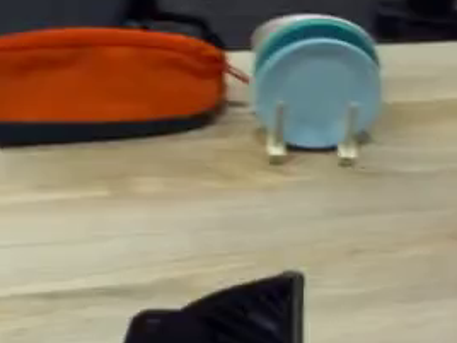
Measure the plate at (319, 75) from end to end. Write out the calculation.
Real size ≈ 11.3 cm
Edge pixels: (254, 93), (381, 93)
Size in the image = 381 - 254 = 127 px
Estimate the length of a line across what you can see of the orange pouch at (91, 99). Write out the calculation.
Real size ≈ 10.4 cm
Edge pixels: (86, 28), (94, 139)
Size in the image = √((94 - 86)² + (139 - 28)²) = 111 px
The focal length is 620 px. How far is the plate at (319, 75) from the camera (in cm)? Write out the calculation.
Depth = focal length · real size / size in the image = 620 · 11.3 / 127 = 55.2 cm
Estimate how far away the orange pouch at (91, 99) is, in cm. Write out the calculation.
Depth = focal length · real size / size in the image = 620 · 10.4 / 111 = 58.1 cm
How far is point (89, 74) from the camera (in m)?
0.55
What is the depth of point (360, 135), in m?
0.62
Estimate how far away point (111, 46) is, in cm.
53.3
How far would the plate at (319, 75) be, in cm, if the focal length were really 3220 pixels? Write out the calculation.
Depth = focal length · real size / size in the image = 3220 · 11.3 / 127 = 286.5 cm
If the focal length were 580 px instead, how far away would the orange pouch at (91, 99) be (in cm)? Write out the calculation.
Depth = focal length · real size / size in the image = 580 · 10.4 / 111 = 54.3 cm
